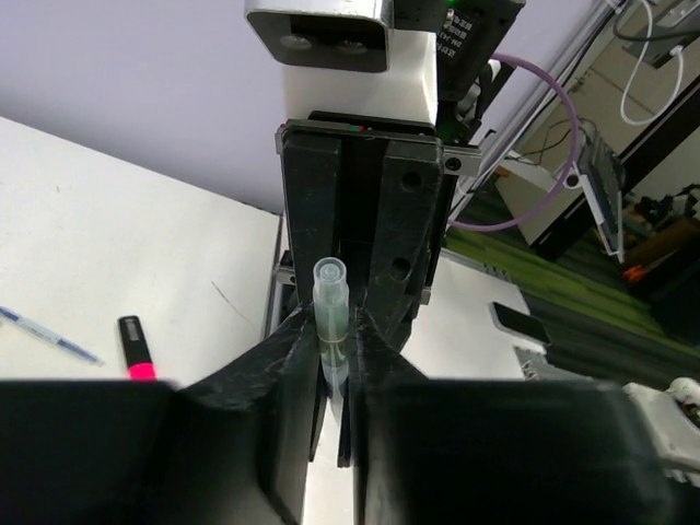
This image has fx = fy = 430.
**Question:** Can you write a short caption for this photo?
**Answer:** Two black grippers meet around a slim, translucent tube-like item above a white table.

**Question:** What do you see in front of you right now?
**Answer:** I see black gripper fingers around a slim translucent object, with a white table holding a pen and a black-and-pink marker, and a cluttered room with a green-striped floor beyond.

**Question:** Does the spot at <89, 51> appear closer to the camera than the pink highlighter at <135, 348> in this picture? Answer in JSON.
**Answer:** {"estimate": false}

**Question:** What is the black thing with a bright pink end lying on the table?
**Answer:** A highlighter or marker

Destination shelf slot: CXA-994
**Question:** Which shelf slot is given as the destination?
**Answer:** The destination shelf slot is CXA-994.

